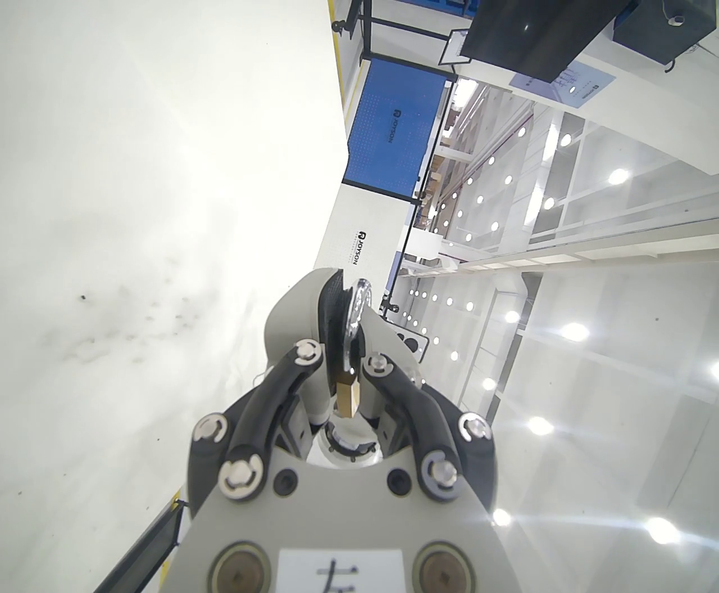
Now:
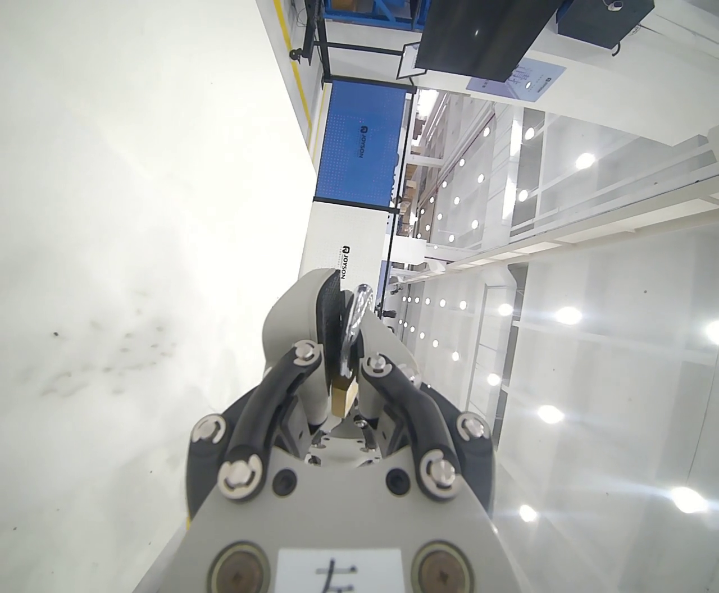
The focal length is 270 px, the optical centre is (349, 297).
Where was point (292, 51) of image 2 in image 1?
[334, 23]
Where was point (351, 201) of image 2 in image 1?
[374, 187]
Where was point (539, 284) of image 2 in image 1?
[551, 296]
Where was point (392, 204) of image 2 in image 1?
[415, 195]
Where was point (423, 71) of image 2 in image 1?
[468, 59]
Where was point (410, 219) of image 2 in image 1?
[430, 212]
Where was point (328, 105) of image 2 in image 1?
[363, 83]
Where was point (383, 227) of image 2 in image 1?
[403, 217]
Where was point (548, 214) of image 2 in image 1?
[571, 226]
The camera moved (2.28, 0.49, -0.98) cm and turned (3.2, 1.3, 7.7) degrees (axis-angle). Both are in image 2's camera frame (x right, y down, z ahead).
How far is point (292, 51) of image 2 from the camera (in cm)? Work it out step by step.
Same point in image 1: (334, 23)
Lens distortion: too large to triangulate
Estimated depth ≈ 188.9 cm
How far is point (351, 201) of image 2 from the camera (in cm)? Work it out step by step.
Same point in image 1: (374, 187)
Lens distortion: small
Without the rotation = (374, 187) rotated by (-3.2, -1.3, -7.7) degrees = (354, 202)
Shift in x = 354 - 351 = 3 px, too small to triangulate
Estimated depth ≈ 302.3 cm
